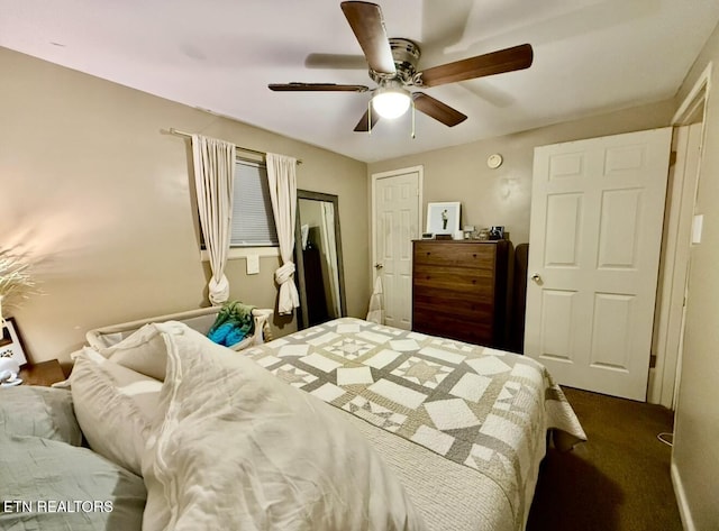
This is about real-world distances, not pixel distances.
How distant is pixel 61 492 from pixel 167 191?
2.12 metres

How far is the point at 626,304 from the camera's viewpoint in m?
2.22

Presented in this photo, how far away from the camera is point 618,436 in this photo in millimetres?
1870

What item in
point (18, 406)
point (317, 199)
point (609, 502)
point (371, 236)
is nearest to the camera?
point (18, 406)

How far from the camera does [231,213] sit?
2.47 metres

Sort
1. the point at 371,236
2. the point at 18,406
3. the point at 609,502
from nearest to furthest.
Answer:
the point at 18,406 < the point at 609,502 < the point at 371,236

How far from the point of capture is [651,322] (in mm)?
2145

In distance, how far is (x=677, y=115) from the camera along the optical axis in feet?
6.32

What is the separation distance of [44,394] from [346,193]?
10.4 ft

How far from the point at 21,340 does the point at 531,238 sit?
3690mm

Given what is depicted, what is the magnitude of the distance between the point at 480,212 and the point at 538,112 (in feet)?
3.37

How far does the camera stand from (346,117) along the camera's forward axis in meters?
2.41

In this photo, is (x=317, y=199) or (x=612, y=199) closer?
(x=612, y=199)

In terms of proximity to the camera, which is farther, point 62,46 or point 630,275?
point 630,275

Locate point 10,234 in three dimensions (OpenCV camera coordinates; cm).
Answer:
(-195, -18, 157)

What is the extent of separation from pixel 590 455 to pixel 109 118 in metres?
3.75

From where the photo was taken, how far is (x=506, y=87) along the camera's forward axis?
1.95 m

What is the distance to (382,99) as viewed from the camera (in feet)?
5.05

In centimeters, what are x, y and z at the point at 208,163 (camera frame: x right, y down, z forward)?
(-122, -83, 227)

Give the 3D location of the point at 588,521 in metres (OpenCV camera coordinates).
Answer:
(1.08, 1.21, 1.32)

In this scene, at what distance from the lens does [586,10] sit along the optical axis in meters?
1.31

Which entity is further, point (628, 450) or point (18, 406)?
point (628, 450)

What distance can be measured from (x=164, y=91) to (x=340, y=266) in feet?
7.57
